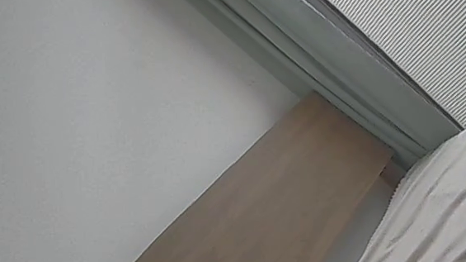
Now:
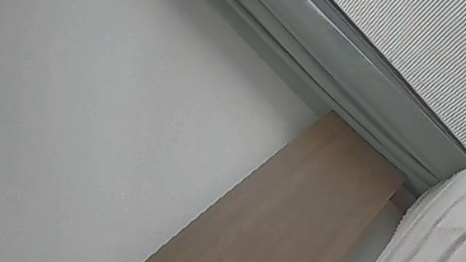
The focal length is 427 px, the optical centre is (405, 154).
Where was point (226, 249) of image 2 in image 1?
[218, 238]
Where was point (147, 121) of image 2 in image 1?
[126, 118]
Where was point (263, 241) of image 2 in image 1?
[255, 227]
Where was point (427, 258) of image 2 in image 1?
[423, 226]
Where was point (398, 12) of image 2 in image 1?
out of view
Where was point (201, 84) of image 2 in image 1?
[178, 76]
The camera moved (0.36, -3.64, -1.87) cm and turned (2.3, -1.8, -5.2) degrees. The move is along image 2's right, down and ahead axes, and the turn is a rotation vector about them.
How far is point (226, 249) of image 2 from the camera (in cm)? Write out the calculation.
Match in image 1: (218, 238)
Lens distortion: too large to triangulate
Estimated depth ≈ 115.2 cm
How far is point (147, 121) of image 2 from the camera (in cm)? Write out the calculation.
Match in image 1: (126, 118)
Lens distortion: too large to triangulate
Estimated depth ≈ 124.4 cm
